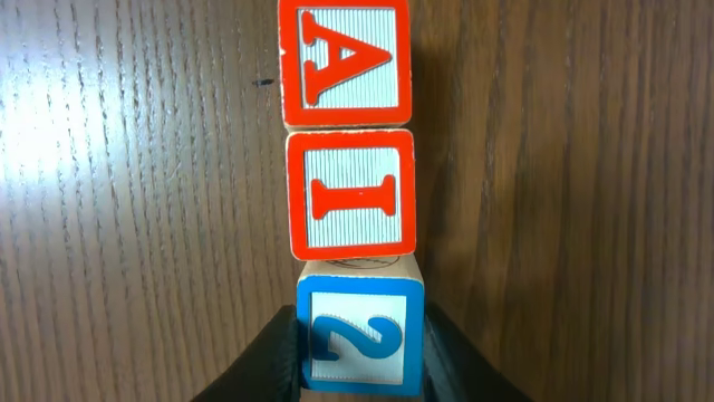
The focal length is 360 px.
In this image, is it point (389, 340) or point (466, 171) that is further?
point (466, 171)

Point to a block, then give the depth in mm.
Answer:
(343, 64), 78 mm

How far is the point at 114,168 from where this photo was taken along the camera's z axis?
10.4 centimetres

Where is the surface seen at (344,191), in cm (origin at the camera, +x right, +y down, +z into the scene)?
(-0.2, -0.2, 7.8)

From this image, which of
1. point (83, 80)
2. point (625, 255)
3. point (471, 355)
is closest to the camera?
point (471, 355)

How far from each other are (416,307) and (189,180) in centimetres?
7.4

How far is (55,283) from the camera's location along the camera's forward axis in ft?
0.345

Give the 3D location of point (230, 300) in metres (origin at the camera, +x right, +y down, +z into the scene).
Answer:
(-0.038, 0.031, 0.111)

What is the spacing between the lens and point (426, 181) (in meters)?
0.114

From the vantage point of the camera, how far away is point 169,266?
0.354ft

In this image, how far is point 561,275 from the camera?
121mm

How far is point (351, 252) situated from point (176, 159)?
0.063 metres

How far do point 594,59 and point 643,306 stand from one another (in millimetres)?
87

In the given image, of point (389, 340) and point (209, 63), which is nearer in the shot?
point (389, 340)

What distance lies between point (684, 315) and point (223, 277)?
15.9cm

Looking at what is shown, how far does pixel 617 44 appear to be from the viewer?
11.6 cm

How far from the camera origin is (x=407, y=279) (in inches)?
3.16

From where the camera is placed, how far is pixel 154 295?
0.356 ft
